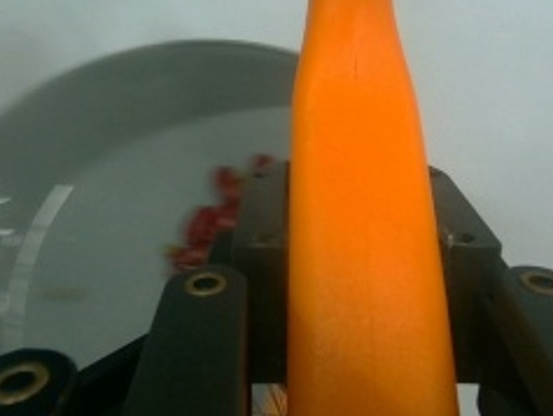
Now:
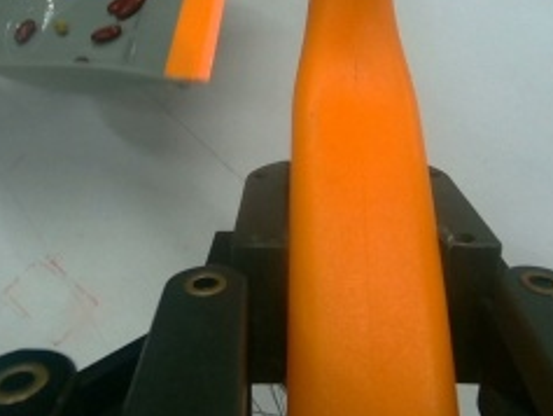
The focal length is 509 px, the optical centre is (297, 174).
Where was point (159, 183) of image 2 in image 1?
hidden
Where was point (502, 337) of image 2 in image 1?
on the gripper
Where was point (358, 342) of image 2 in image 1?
moved
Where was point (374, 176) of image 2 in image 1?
moved
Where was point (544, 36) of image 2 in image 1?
out of view
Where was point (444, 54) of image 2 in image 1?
out of view
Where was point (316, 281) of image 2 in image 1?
moved
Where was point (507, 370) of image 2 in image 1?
on the gripper
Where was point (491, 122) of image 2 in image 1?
out of view
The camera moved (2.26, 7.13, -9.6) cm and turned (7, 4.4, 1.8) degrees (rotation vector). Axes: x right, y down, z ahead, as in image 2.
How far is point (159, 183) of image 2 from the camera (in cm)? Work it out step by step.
In image 1: hidden, so can't triangulate
Estimated depth ≈ 25.6 cm
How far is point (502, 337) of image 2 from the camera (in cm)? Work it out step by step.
In image 1: it moves with the camera, so can't triangulate
Estimated depth ≈ 7.0 cm
